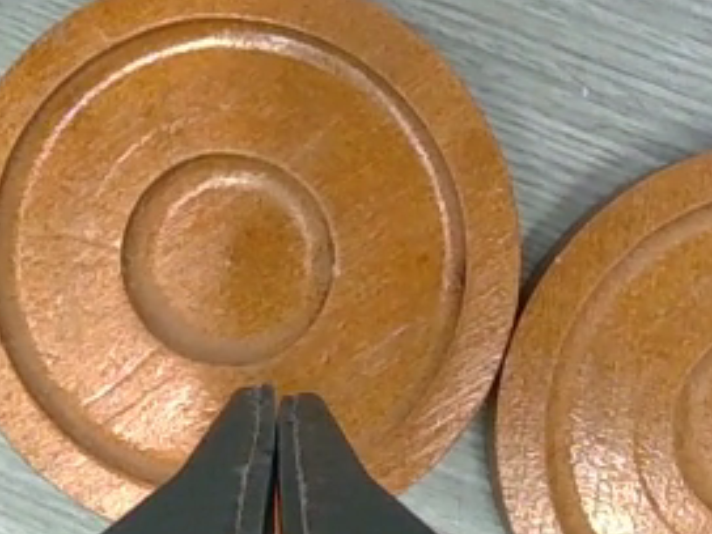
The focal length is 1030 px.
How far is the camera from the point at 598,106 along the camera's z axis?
204 millimetres

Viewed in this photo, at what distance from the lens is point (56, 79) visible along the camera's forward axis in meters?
0.190

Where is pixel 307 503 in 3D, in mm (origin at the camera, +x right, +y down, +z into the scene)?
(-5, 23, 97)

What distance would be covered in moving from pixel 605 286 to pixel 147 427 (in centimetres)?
9.0

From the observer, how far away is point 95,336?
0.195 m

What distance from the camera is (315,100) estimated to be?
194 millimetres

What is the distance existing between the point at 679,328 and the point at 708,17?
6.1 cm

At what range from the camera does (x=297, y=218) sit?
197 mm

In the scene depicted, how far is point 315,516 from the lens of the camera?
9.4 centimetres

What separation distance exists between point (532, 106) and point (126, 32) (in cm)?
7.9

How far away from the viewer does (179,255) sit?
0.646ft

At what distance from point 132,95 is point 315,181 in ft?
0.126

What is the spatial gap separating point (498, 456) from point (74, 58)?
0.108 m

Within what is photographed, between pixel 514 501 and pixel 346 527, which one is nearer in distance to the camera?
pixel 346 527

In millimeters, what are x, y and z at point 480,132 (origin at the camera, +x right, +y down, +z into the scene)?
(23, -25, 192)

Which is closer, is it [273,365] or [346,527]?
[346,527]

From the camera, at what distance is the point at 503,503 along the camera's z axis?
195 mm

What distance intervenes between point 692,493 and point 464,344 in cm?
5.2

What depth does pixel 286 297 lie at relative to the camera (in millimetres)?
197

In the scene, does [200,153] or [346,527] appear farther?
[200,153]

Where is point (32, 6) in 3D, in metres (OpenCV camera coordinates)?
(-0.064, -0.052, 0.200)
